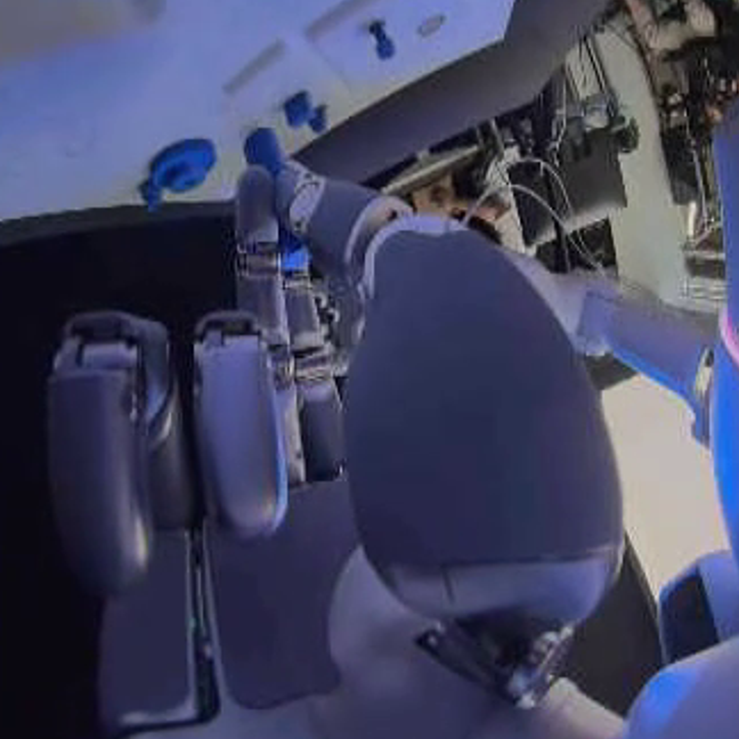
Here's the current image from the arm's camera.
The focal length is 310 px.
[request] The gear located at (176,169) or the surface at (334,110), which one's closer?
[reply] The gear located at (176,169).
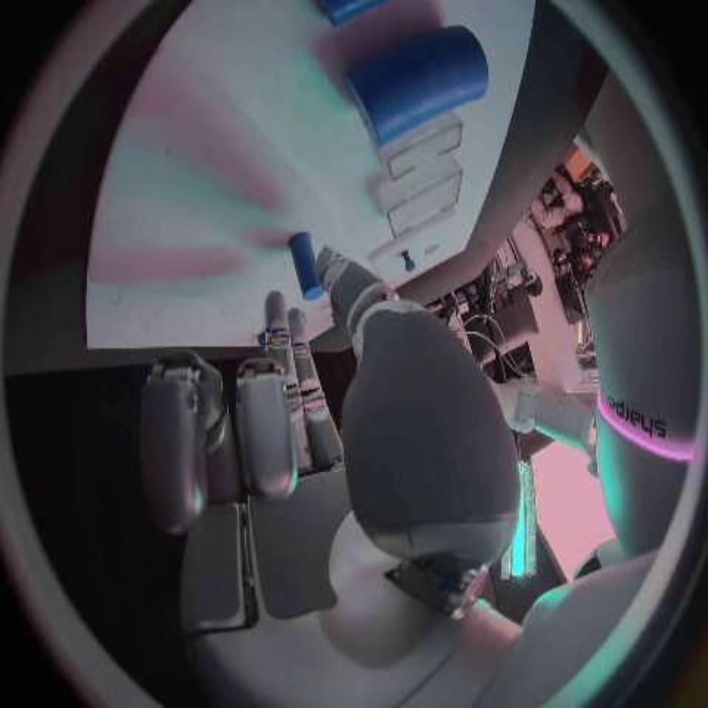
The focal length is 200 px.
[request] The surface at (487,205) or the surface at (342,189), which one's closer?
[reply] The surface at (342,189).
